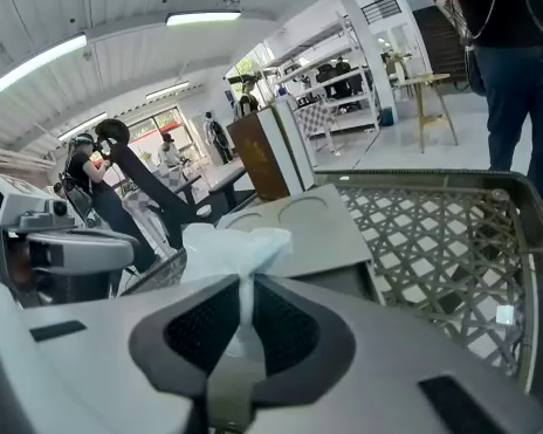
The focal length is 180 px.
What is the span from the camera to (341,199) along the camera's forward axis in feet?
0.88

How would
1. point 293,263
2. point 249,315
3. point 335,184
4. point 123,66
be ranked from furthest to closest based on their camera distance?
point 123,66 > point 335,184 > point 293,263 > point 249,315

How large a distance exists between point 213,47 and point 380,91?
11.566ft

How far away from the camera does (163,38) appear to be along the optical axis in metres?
1.62

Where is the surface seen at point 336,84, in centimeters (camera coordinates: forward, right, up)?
(282.2, 135.5, 253.1)

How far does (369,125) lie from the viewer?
2742mm

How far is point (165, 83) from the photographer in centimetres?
302.1

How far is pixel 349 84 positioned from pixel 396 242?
3840 millimetres

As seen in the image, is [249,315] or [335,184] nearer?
[249,315]

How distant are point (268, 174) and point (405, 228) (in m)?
0.29

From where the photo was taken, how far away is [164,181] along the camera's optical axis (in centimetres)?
133.9

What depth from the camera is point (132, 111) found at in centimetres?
338.7

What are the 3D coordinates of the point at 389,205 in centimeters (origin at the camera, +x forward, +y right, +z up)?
(29.8, 21.5, 1.6)

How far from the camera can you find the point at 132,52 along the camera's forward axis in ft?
5.04

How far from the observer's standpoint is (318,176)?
1.579 ft

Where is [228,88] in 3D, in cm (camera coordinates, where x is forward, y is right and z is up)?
(420.5, -118.7, 373.0)

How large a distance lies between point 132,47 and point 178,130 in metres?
2.70

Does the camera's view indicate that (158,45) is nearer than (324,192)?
No

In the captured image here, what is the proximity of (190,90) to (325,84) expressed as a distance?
144.77 inches

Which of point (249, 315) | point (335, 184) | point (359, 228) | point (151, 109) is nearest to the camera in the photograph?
point (249, 315)

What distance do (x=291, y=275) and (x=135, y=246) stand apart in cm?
15.9

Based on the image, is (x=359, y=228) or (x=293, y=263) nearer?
(x=293, y=263)

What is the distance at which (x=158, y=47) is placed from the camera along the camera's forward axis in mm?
1793
